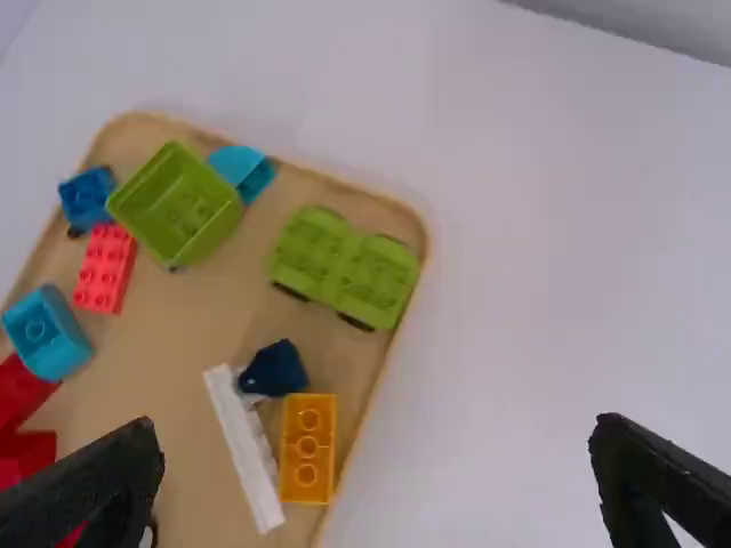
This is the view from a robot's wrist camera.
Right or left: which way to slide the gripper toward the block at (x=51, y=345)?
left
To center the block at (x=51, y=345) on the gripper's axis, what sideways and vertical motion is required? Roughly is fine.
left: 22cm, down: 10cm
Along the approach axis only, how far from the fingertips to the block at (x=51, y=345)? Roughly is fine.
approx. 18cm
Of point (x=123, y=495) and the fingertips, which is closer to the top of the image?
the fingertips
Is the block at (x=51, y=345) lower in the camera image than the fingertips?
no
